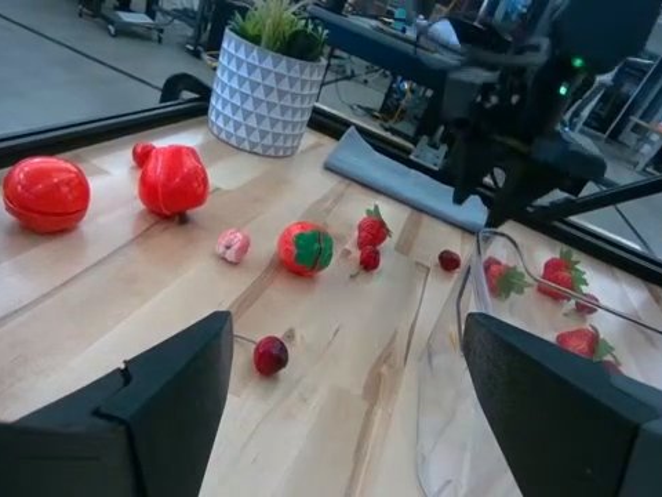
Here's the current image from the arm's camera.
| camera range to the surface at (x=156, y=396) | 0.064 m |
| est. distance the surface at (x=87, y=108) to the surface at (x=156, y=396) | 2.537 m |
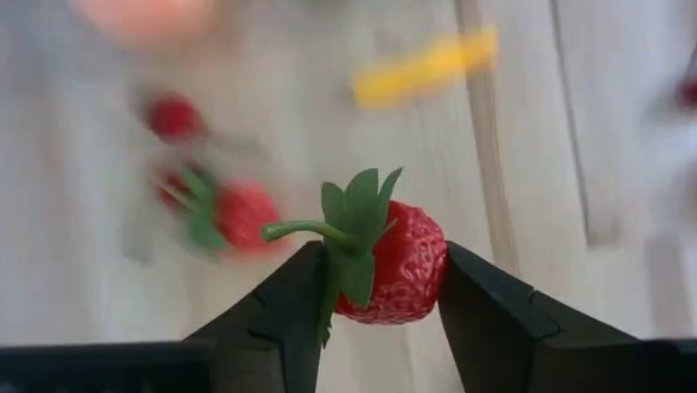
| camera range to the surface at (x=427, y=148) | 0.175 m |
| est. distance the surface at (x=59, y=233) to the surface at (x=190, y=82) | 0.088 m |
